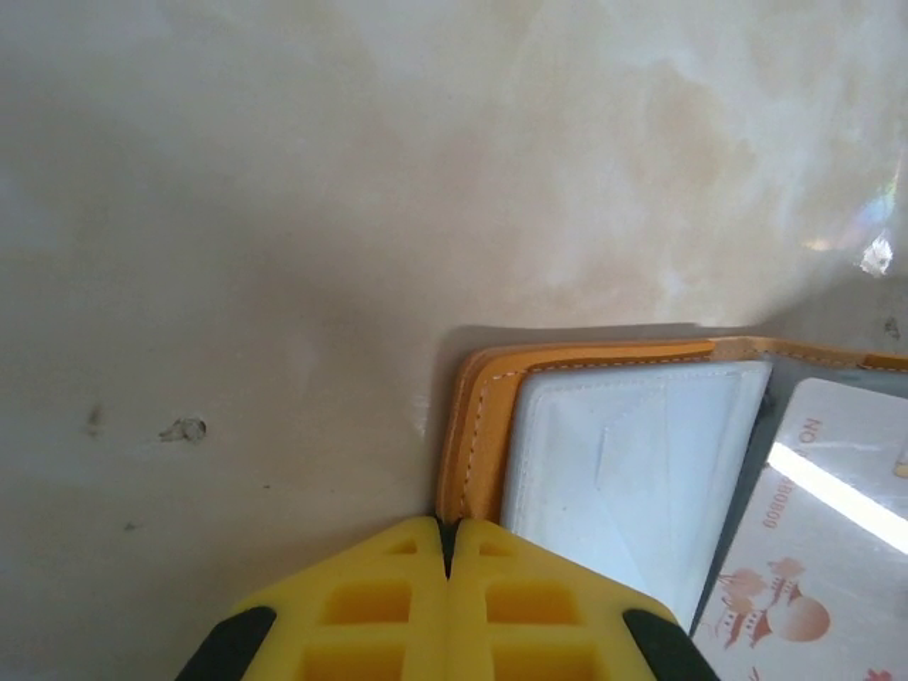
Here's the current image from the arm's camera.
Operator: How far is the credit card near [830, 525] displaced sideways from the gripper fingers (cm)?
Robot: 7.8cm right, approximately.
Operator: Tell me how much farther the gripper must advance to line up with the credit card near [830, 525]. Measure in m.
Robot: It's 0.017m.
